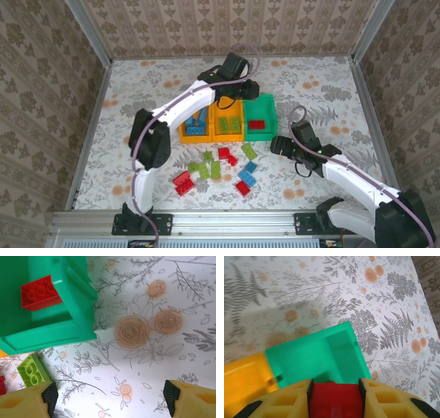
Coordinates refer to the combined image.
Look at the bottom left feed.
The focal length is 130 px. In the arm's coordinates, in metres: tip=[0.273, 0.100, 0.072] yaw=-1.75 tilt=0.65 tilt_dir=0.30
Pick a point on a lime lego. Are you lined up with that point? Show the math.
Lime lego: pixel (32, 369)
Where the gripper would land, going straight down: (127, 374)
Gap right in the picture ~ -0.129 m
Gap up in the picture ~ 0.004 m
Picture right, in the arm's axes = (cos(yaw), sin(yaw)) = (cos(-1.75), sin(-1.75)) = (-0.178, -0.984)
Picture up, in the arm's axes = (-sin(yaw), cos(yaw)) = (0.984, -0.178)
Move = gap right * picture right + gap up * picture up = -0.129 * (-0.178, -0.984) + 0.004 * (0.984, -0.178) = (0.027, 0.126) m
New position = tip + move = (0.273, 0.100) + (0.027, 0.126) = (0.300, 0.226) m
Distance to move = sqrt(0.027**2 + 0.126**2) = 0.129 m
Lined up (within 0.02 m)? 0.129 >= 0.02, so no
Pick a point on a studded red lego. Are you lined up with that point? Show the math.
Studded red lego: pixel (40, 292)
Where the gripper would land, going straight down: (127, 374)
Gap right in the picture ~ -0.102 m
Gap up in the picture ~ 0.102 m
Picture right, in the arm's axes = (cos(yaw), sin(yaw)) = (cos(-1.75), sin(-1.75)) = (-0.178, -0.984)
Picture up, in the arm's axes = (-sin(yaw), cos(yaw)) = (0.984, -0.178)
Move = gap right * picture right + gap up * picture up = -0.102 * (-0.178, -0.984) + 0.102 * (0.984, -0.178) = (0.119, 0.082) m
New position = tip + move = (0.273, 0.100) + (0.119, 0.082) = (0.392, 0.182) m
Distance to move = sqrt(0.119**2 + 0.082**2) = 0.145 m
Lined up (within 0.02 m)? 0.145 >= 0.02, so no
